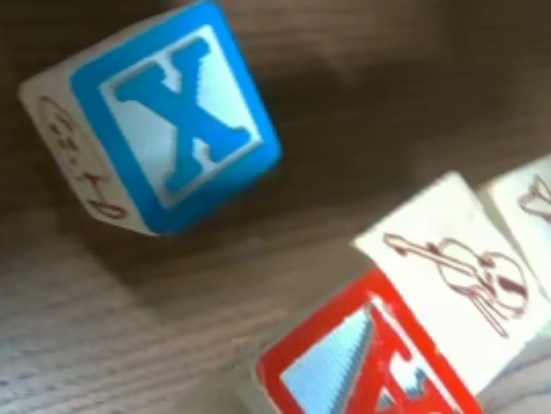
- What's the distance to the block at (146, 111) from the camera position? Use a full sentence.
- From the viewpoint of this photo, the block at (146, 111) is 4.2in away.
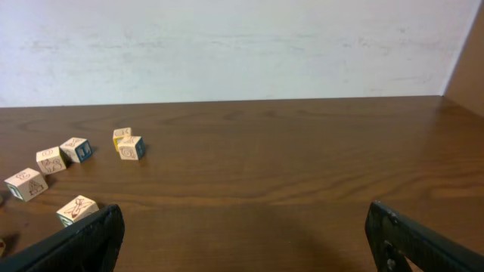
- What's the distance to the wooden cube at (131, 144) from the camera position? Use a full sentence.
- From the viewpoint of this photo, the wooden cube at (131, 144) is 15.4in away.
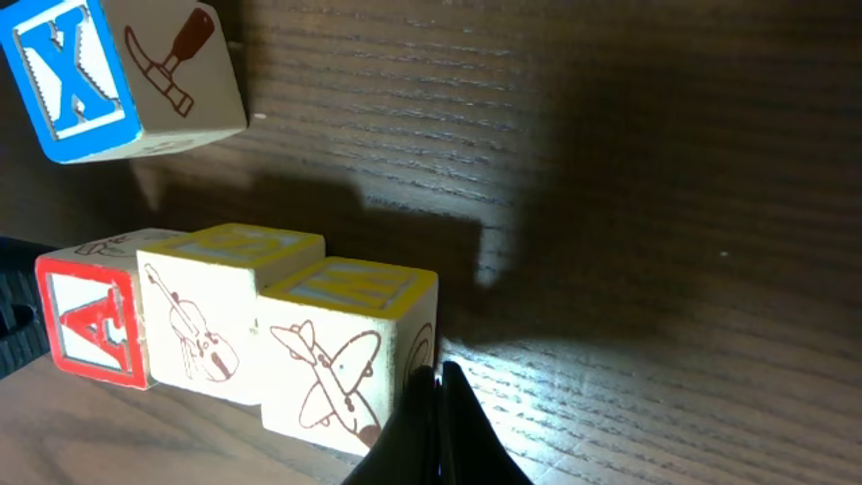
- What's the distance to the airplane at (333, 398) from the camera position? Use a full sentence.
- From the viewpoint of this photo, the airplane at (333, 398) is 3.3in away.
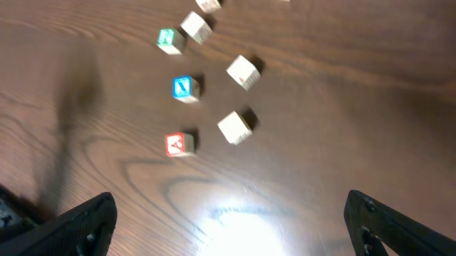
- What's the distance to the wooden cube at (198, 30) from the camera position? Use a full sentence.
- From the viewpoint of this photo, the wooden cube at (198, 30) is 14.0in away.
